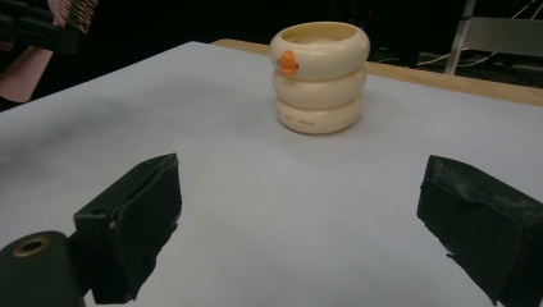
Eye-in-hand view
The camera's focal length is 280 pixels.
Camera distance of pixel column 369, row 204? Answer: about 0.228 m
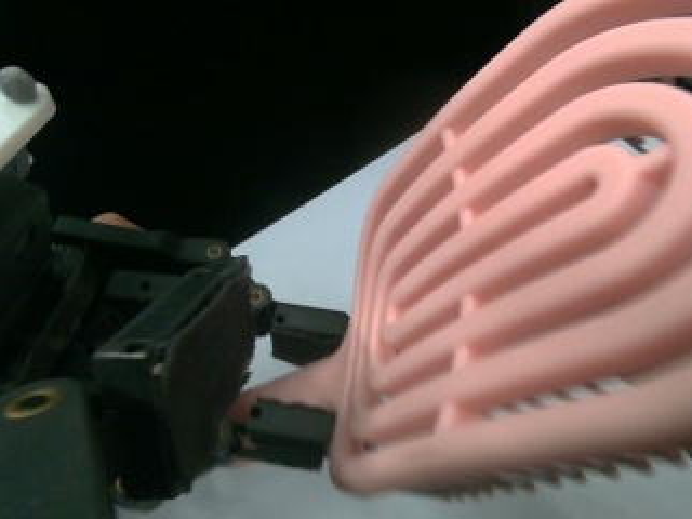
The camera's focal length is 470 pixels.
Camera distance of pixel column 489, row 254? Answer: about 0.061 m
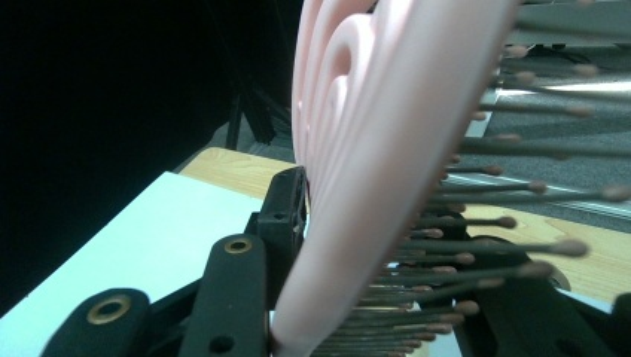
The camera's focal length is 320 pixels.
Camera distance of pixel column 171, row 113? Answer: about 1.178 m
